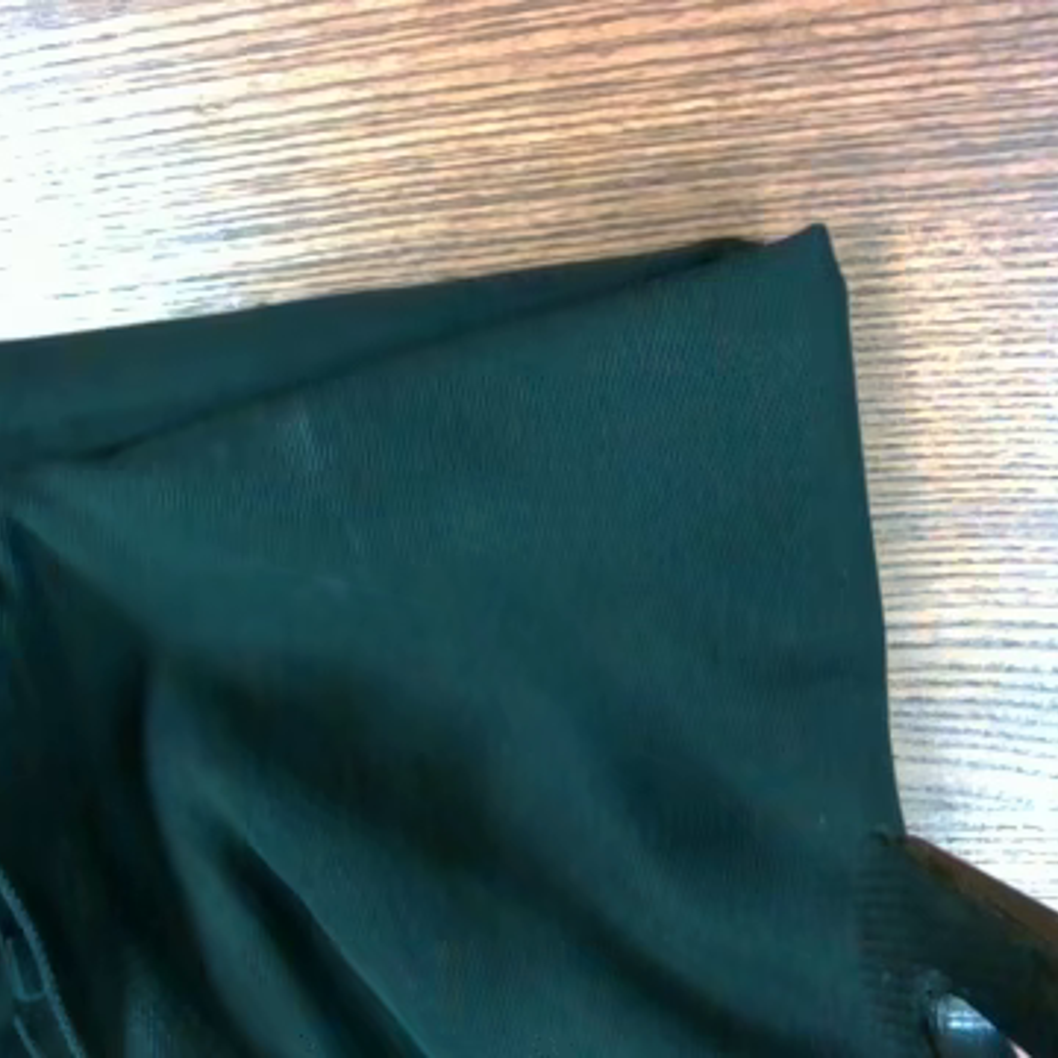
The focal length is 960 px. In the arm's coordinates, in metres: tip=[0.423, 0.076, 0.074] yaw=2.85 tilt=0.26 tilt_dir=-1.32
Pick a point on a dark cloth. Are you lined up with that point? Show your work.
Dark cloth: pixel (327, 606)
Where the gripper would land: (489, 629)
Offset right in the image ~ -0.030 m
Offset up in the image ~ 0.002 m
Image right, in the arm's axes = (cos(yaw), sin(yaw)) = (cos(2.85), sin(2.85)) = (-0.958, 0.287)
Image up, in the arm's axes = (-sin(yaw), cos(yaw)) = (-0.287, -0.958)
Move = offset right * image right + offset up * image up = -0.030 * (-0.958, 0.287) + 0.002 * (-0.287, -0.958) = (0.028, -0.011) m
Target = tip + move = (0.423, 0.076) + (0.028, -0.011) = (0.451, 0.065) m
Distance to move = sqrt(0.028**2 + (-0.011)**2) = 0.030 m
Lined up (within 0.02 m)? 0.030 >= 0.02, so no
